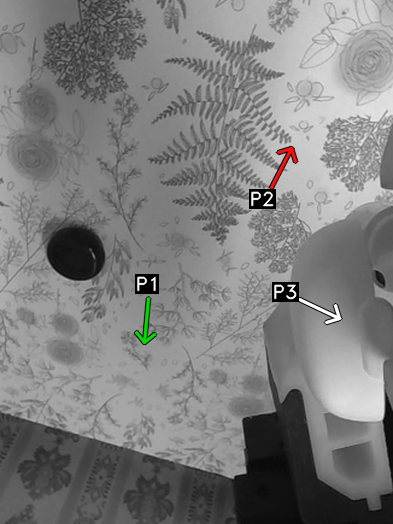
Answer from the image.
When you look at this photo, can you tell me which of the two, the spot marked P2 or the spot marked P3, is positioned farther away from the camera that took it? The spot marked P2.
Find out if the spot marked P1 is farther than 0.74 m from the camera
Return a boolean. False
